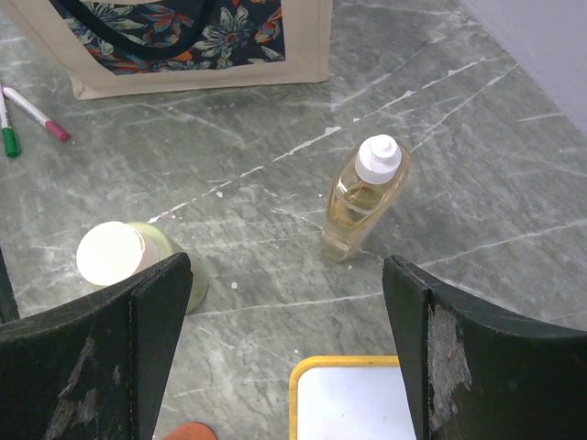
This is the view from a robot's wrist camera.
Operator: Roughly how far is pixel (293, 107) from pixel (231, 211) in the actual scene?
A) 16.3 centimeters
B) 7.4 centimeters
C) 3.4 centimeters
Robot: A
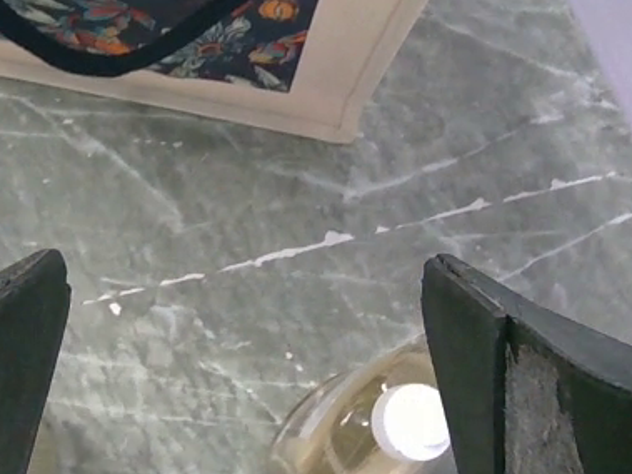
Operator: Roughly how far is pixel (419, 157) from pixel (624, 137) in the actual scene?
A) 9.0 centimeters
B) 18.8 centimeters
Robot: B
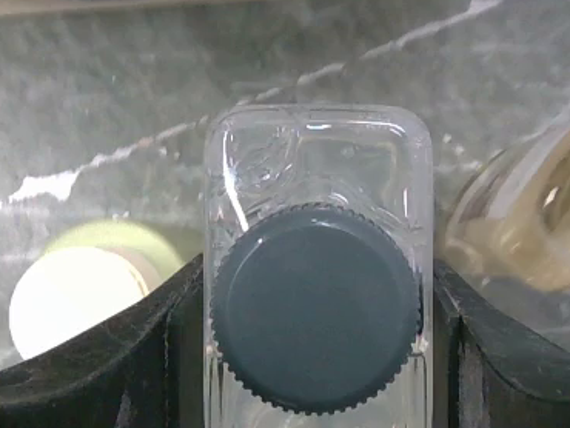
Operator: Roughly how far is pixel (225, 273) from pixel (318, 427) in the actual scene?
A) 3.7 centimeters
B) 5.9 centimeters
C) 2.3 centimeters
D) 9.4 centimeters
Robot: A
